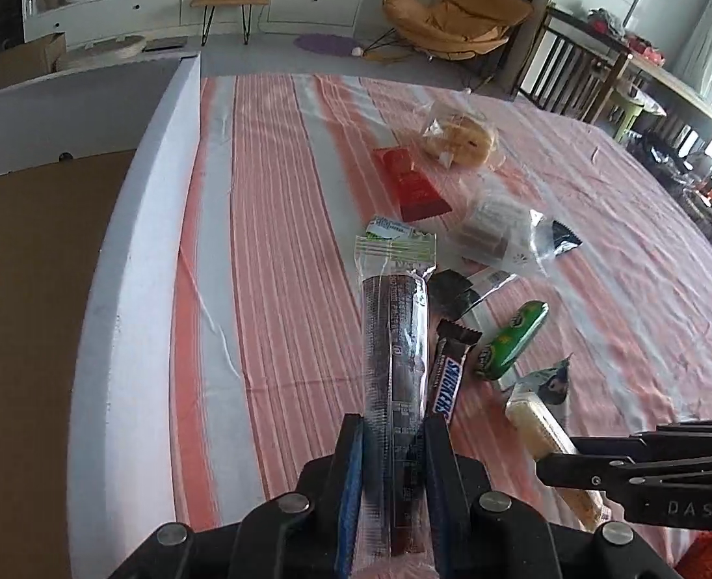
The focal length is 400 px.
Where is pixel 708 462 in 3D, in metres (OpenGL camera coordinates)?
(0.136, -0.065, -0.099)

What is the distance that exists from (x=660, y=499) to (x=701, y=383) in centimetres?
32.4

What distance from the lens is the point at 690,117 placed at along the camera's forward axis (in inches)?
82.89

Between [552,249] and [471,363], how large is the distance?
0.564 feet

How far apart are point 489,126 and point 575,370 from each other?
297 mm

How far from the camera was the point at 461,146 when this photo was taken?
41.3cm

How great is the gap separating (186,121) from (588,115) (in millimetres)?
2179

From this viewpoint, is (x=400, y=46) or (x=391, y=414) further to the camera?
(x=400, y=46)

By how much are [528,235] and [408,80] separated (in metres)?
1.996

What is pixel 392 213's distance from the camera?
362mm

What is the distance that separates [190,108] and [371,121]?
0.248 m

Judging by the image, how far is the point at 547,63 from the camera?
6.525ft

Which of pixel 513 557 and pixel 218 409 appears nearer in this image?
pixel 513 557

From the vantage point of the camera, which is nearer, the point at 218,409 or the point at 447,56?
the point at 218,409

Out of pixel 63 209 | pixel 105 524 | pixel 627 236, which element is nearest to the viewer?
pixel 105 524

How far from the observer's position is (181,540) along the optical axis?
0.203 feet

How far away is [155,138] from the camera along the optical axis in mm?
211

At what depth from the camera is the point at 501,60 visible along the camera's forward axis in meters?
2.307

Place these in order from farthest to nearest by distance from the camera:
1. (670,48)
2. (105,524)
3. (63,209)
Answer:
(670,48), (63,209), (105,524)

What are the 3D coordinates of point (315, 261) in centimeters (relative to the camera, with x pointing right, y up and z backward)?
(-3.1, 2.1, -30.6)

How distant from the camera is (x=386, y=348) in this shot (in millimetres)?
125

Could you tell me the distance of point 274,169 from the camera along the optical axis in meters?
0.377

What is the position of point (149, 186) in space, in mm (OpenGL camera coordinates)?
(-109, 56, -186)
